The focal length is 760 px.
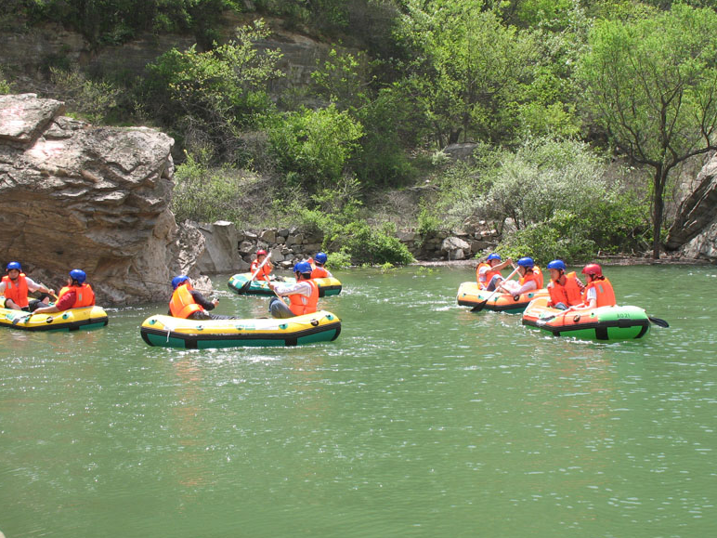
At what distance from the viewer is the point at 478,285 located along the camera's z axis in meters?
15.4

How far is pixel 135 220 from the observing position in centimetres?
1505

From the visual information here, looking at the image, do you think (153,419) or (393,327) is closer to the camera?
(153,419)

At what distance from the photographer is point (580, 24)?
32920mm

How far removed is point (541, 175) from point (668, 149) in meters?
4.75

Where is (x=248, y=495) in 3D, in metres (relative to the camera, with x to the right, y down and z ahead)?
(-0.81, 1.66, 5.55)

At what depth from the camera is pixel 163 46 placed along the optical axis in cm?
3035

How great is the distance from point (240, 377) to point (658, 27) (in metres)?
19.8

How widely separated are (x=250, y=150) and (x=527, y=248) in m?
11.2

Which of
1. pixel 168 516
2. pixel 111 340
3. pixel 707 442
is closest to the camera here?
pixel 168 516

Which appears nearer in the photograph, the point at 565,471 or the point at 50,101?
the point at 565,471

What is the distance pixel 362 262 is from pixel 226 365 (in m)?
15.3

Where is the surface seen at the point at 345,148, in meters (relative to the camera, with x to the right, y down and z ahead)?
(-0.51, -4.59, 28.85)

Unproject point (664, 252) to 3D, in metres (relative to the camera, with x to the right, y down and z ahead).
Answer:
(10.27, -0.56, 25.76)

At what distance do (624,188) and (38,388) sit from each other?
75.0 ft

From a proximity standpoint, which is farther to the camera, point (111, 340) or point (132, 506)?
point (111, 340)

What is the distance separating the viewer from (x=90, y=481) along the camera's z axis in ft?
19.0

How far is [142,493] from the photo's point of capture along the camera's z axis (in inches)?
219

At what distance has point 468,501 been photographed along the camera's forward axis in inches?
213

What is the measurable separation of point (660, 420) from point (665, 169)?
18.8 metres

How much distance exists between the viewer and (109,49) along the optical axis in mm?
29493

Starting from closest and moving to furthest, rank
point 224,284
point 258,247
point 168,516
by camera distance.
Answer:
point 168,516 → point 224,284 → point 258,247

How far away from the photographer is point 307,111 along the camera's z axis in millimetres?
29562
